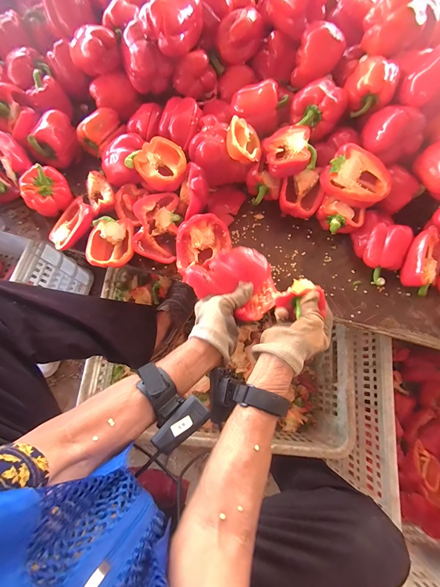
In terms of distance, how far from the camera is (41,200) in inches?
19.35

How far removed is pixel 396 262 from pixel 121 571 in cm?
54.1

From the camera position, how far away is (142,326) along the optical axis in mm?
558

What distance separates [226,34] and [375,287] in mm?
551

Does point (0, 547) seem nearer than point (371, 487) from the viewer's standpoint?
Yes

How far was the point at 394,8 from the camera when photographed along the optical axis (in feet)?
1.487

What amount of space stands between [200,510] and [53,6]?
88.2 cm

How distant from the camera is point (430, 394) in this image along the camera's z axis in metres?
0.727

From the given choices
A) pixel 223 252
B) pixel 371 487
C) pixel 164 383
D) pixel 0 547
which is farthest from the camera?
pixel 371 487

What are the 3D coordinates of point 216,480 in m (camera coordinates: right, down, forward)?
(-0.004, 0.199, 0.294)

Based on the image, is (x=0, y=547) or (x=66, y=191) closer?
(x=0, y=547)

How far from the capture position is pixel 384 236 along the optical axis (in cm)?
48.5

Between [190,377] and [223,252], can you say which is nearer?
[190,377]

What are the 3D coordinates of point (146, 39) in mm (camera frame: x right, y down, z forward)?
(-131, -449, 489)

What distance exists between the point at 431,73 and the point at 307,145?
20.7 centimetres

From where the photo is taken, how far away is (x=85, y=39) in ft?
1.673

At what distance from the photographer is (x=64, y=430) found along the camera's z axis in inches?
11.02

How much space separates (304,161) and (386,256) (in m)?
0.219

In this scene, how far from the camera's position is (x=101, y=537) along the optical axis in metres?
0.216

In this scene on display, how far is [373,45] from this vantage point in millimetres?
493

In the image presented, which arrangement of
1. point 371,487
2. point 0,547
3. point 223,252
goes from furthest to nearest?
point 371,487 → point 223,252 → point 0,547

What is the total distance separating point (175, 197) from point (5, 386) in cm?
39.0

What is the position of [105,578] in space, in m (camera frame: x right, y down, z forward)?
(-0.082, 0.203, 0.197)
